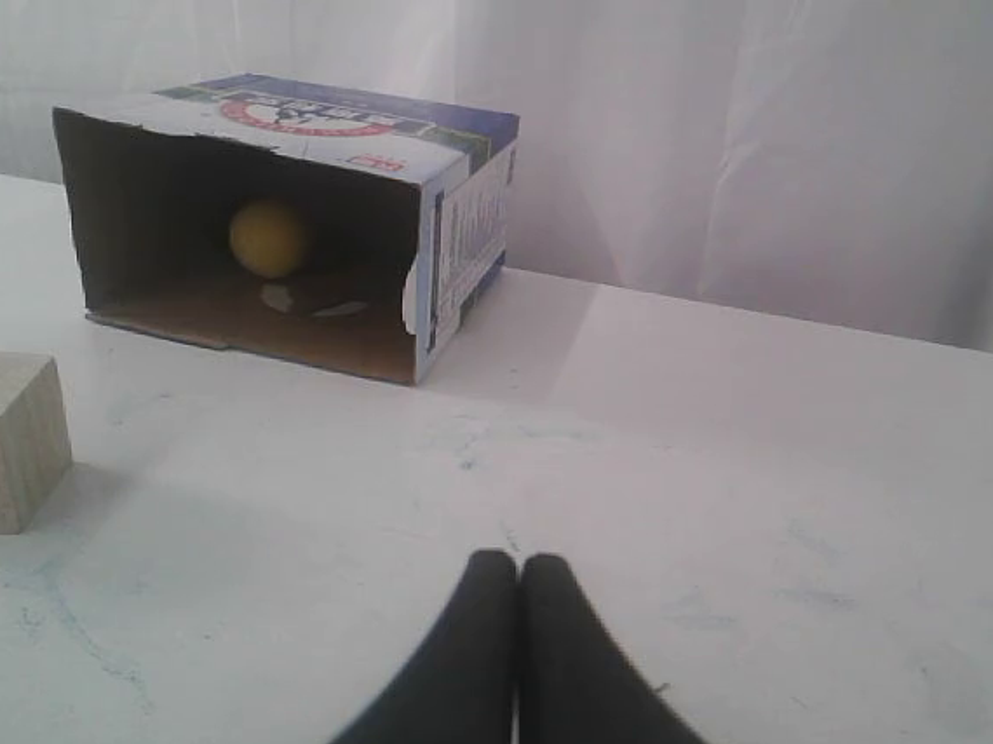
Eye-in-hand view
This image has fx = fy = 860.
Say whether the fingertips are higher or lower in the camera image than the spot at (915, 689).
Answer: The fingertips are higher in the camera image.
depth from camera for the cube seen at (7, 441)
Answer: Maybe 14.9 inches.
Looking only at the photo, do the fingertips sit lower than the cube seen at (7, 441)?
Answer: Yes.
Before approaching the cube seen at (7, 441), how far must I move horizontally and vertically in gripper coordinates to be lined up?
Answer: Move 8.6 inches left and 3.3 inches down.
